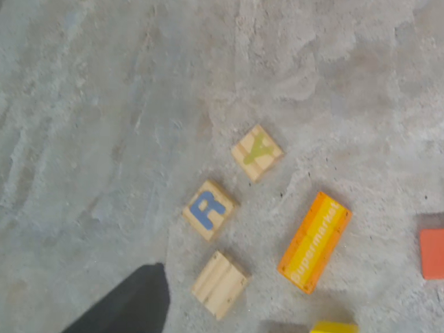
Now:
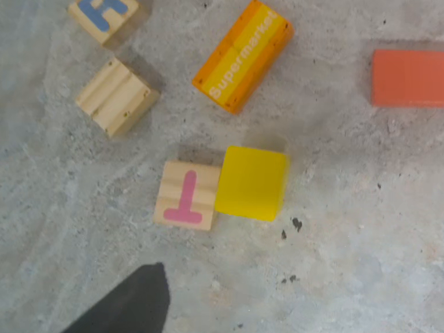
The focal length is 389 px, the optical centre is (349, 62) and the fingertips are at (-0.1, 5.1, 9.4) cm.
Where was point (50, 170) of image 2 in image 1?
out of view
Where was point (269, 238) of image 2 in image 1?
out of view
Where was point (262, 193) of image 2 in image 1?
out of view
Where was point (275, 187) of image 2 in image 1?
out of view
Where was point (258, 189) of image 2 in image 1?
out of view
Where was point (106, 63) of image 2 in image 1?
[212, 256]
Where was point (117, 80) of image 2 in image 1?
[221, 271]
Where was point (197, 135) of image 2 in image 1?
[282, 311]
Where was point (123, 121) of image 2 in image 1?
[227, 306]
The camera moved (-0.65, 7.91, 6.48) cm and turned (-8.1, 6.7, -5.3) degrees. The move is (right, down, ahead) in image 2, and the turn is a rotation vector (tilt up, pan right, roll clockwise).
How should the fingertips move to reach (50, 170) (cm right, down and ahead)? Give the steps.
In image 1: out of view, so can't triangulate
Depth ≈ 21.6 cm
Right of the camera ≈ -16.6 cm
Down from the camera ≈ 5.5 cm
From the fingertips = (right, down, depth) - fingertips = (-16.6, 5.5, 21.6) - (-0.1, 5.1, 9.4) = (-16.5, 0.4, 12.2) cm
Would closing now pinch that exact spot? no
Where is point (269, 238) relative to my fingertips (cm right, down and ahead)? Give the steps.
In image 1: out of view, so can't triangulate
Depth ≈ 21.4 cm
Right of the camera ≈ -4.4 cm
Down from the camera ≈ 9.0 cm
From the fingertips = (right, down, depth) - fingertips = (-4.4, 9.0, 21.4) - (-0.1, 5.1, 9.4) = (-4.3, 3.9, 12.0) cm
Would closing now pinch that exact spot? no
